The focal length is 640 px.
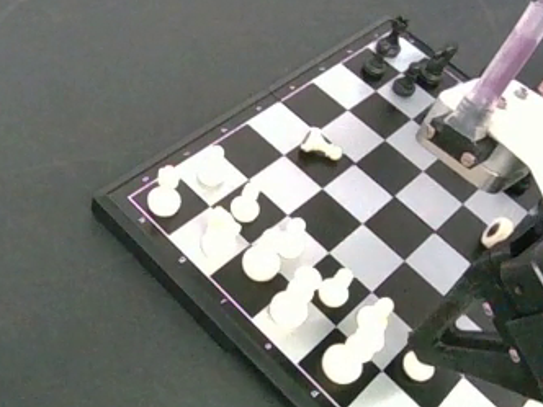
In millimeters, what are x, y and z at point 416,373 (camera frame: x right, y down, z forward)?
(73, 86, 328)

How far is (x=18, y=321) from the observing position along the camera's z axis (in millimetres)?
306

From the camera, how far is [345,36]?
501 millimetres

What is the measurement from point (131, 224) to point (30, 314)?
7.0 cm

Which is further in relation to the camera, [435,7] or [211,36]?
[435,7]

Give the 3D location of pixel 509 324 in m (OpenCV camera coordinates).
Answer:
(0.084, 0.043, 0.235)

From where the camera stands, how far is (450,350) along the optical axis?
294 mm

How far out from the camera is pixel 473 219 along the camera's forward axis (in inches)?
15.75

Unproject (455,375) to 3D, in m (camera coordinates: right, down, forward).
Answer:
(0.094, 0.089, 0.334)

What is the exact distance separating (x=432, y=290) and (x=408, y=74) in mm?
168

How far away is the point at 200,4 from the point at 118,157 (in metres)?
0.162

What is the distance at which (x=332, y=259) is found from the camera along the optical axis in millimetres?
356

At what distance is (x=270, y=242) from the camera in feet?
1.152

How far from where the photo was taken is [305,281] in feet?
0.991

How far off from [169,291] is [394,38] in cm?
25.3

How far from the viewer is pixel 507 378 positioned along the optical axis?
26.7 cm

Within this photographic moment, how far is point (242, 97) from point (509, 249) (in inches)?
9.19

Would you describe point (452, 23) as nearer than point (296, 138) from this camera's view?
No

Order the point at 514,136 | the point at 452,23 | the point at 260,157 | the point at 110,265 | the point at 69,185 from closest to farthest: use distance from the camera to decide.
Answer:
the point at 514,136 → the point at 110,265 → the point at 69,185 → the point at 260,157 → the point at 452,23

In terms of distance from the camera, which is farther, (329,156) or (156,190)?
(329,156)

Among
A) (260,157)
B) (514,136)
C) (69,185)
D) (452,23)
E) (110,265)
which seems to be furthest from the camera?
(452,23)

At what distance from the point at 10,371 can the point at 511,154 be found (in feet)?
0.781

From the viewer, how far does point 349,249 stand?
363 millimetres
